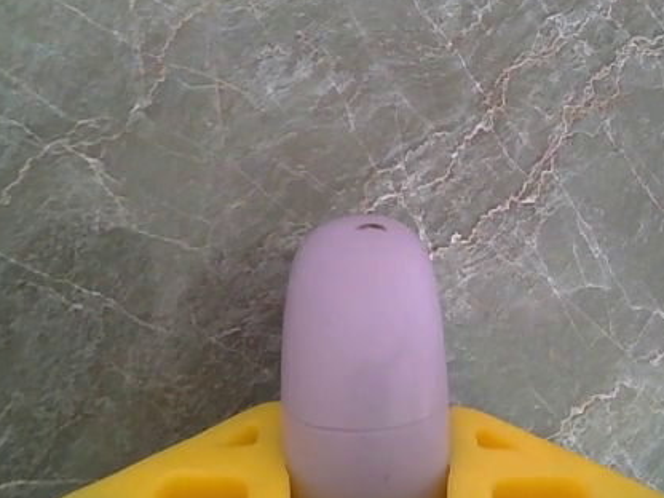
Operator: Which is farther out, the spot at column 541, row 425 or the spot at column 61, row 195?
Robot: the spot at column 541, row 425
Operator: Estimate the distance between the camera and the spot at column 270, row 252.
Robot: approximately 11.6 centimetres
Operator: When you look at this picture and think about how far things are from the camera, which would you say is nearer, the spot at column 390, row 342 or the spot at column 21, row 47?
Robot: the spot at column 390, row 342
